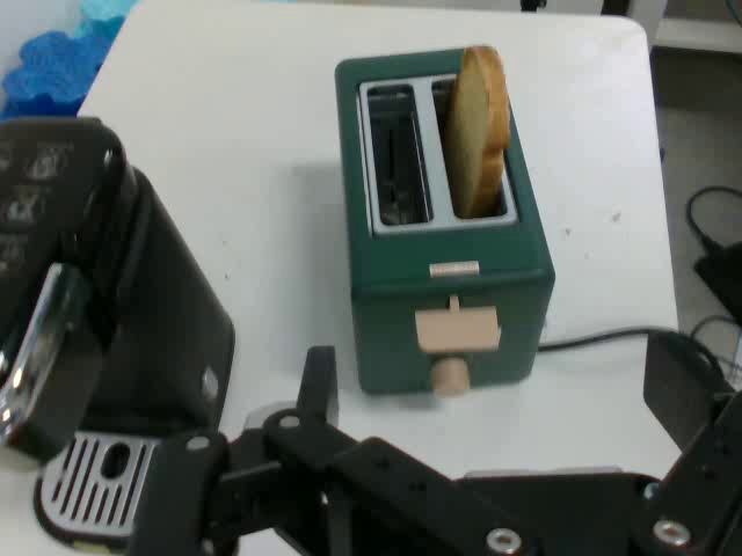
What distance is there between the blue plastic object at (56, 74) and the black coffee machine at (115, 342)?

About 54.9 cm.

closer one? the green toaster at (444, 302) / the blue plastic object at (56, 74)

The green toaster.

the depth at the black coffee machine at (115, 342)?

About 39.7 cm.

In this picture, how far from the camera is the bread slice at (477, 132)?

About 45.9 cm.

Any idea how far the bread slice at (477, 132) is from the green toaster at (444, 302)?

About 11.6 cm.

